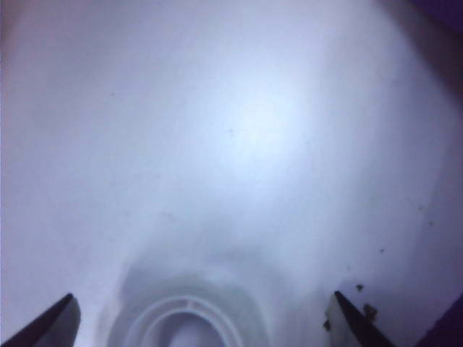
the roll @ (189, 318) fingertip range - 1.5 cm
